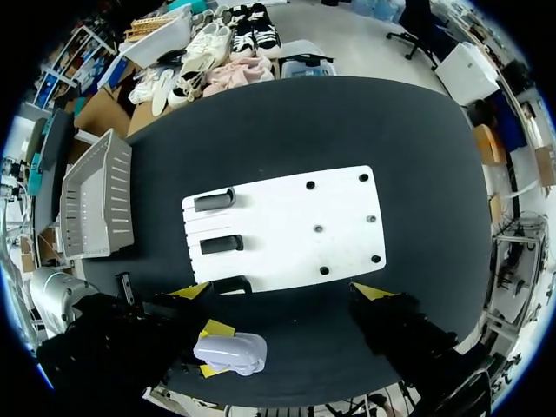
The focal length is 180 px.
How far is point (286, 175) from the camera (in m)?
0.262
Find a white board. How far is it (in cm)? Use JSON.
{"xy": [276, 215], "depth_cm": 25.4}
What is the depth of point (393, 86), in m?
0.252
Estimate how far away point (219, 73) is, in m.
0.464
